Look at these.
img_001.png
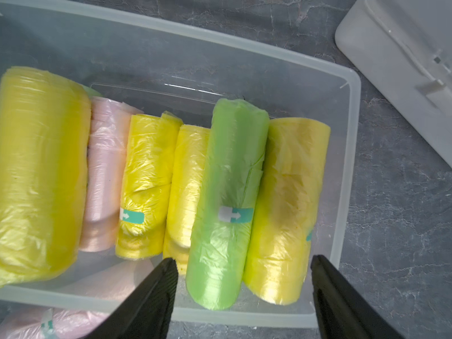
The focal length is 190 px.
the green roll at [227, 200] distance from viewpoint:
138 mm
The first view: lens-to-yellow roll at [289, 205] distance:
143 mm
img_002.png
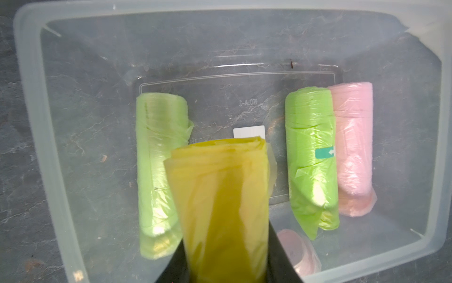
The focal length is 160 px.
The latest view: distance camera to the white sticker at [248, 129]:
199 mm
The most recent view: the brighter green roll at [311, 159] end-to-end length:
154 mm
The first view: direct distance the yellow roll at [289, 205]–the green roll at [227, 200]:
47 mm
